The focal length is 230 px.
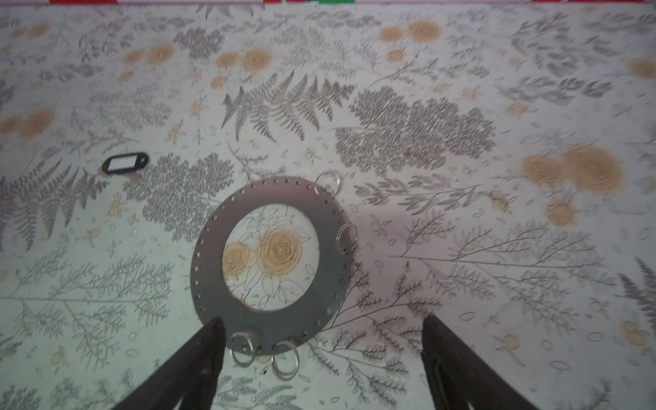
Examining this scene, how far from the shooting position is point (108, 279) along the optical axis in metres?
0.203

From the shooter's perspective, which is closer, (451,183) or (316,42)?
(451,183)

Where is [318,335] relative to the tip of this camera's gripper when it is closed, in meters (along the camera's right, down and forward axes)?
(-0.003, 0.044, 0.076)

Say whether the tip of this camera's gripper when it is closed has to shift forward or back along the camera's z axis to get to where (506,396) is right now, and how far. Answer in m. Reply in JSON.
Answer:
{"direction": "back", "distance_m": 0.036}

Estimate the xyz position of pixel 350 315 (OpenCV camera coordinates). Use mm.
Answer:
(20, 82, 174)

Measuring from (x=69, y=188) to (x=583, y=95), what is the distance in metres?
0.542

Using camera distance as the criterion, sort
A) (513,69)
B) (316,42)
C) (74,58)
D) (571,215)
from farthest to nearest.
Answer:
(74,58) → (316,42) → (513,69) → (571,215)

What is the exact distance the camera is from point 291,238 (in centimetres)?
20.1

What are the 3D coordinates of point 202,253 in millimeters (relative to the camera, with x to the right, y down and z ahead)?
(-108, 45, 204)

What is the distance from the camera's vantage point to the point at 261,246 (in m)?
0.202

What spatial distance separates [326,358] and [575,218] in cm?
22.2

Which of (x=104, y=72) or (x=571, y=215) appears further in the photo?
(x=104, y=72)

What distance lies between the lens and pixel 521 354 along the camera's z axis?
15.5cm

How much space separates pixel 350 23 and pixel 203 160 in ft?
0.832

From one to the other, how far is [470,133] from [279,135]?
0.192 m

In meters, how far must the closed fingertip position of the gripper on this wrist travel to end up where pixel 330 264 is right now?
0.096

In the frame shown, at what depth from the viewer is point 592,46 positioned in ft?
0.828

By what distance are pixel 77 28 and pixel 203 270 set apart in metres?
0.469

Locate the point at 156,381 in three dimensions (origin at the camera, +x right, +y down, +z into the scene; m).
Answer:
(-0.046, 0.047, 0.063)

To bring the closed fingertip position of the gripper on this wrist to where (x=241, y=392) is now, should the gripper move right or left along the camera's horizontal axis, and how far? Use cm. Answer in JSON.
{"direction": "left", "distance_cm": 5.7}

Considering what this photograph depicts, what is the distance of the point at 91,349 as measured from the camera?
18.2 centimetres

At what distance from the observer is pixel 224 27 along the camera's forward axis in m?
0.334

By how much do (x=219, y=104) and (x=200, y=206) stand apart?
123mm

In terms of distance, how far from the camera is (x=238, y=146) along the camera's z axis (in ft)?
0.808

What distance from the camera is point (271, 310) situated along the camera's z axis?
0.592 ft

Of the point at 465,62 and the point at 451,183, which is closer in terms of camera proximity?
the point at 451,183

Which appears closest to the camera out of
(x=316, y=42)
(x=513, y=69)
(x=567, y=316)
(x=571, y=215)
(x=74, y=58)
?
(x=567, y=316)
